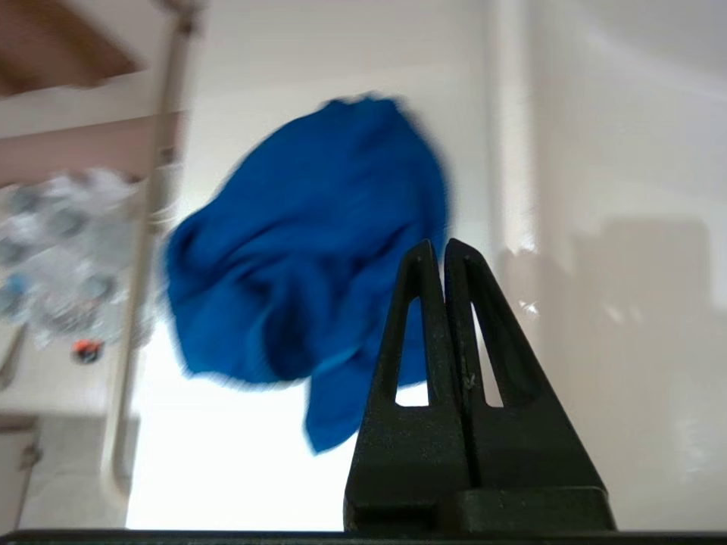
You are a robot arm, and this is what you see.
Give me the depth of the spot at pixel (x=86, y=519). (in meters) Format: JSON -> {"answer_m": 1.174}
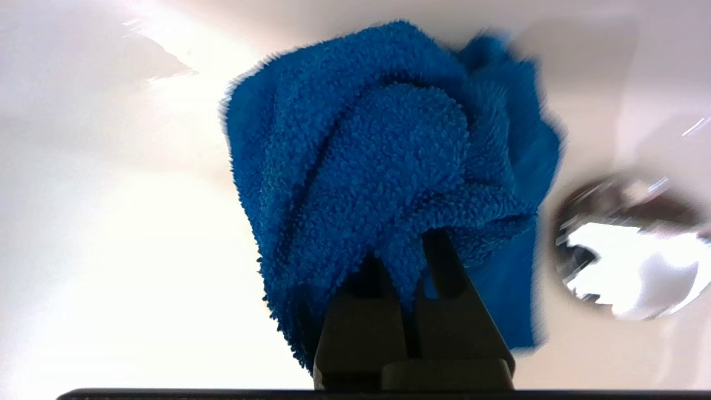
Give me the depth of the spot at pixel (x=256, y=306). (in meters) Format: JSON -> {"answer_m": 0.203}
